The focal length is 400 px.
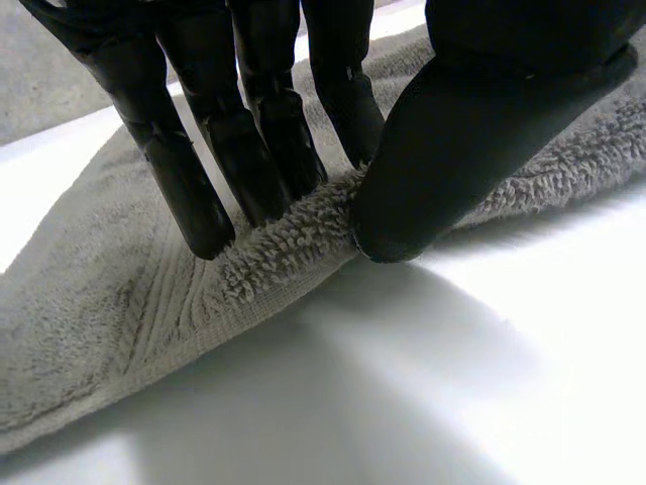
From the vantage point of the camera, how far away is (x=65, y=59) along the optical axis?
20.55 inches

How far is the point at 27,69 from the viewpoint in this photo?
502 mm

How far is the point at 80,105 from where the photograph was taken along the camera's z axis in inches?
21.59

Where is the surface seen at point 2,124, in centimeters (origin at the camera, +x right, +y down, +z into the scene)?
(-41.3, -15.6, 50.5)

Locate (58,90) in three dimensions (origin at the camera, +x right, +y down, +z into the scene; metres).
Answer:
(-0.358, -0.209, 0.528)

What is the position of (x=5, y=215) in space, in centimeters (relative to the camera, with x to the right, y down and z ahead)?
(-23.8, -2.3, 29.4)

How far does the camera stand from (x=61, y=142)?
45.3 cm

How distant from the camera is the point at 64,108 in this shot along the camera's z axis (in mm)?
538

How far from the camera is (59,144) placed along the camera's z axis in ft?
1.46

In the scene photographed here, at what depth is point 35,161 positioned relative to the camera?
407 mm

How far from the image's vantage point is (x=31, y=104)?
51.6 cm

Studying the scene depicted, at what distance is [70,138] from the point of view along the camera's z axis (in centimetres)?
45.8
